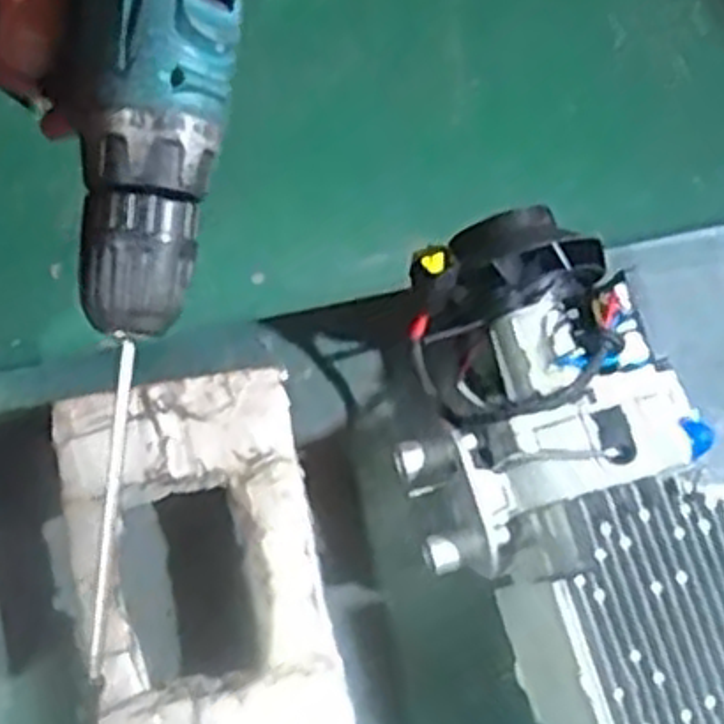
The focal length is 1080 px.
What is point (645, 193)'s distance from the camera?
164.6 centimetres

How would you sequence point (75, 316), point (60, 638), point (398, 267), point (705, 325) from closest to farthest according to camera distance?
point (60, 638) < point (705, 325) < point (75, 316) < point (398, 267)

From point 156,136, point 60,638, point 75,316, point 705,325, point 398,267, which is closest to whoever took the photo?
point 156,136

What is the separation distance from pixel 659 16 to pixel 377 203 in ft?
1.779

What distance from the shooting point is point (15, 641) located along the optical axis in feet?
2.113

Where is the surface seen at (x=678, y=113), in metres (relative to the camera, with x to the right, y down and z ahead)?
(0.474, -0.374, 1.705)

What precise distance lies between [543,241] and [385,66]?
110.9 centimetres

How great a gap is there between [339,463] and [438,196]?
95.6cm

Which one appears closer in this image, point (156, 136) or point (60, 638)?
point (156, 136)

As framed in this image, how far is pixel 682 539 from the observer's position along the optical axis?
59.7 centimetres

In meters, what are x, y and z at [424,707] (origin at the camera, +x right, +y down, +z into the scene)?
(0.039, 0.216, 0.677)

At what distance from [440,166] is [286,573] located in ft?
3.606

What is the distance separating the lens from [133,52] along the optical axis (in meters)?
0.346

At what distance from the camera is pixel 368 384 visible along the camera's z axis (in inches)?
28.51

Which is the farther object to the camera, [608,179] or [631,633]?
[608,179]

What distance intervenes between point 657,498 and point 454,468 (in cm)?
11.4

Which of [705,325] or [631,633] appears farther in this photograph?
[705,325]

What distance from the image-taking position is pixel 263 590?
0.627m

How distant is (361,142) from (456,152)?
142mm

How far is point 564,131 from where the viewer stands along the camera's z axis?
5.440 feet

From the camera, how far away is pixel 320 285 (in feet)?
5.163

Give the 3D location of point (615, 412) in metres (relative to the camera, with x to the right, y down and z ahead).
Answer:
(0.139, 0.028, 0.616)

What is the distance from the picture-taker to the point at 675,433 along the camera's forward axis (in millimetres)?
618
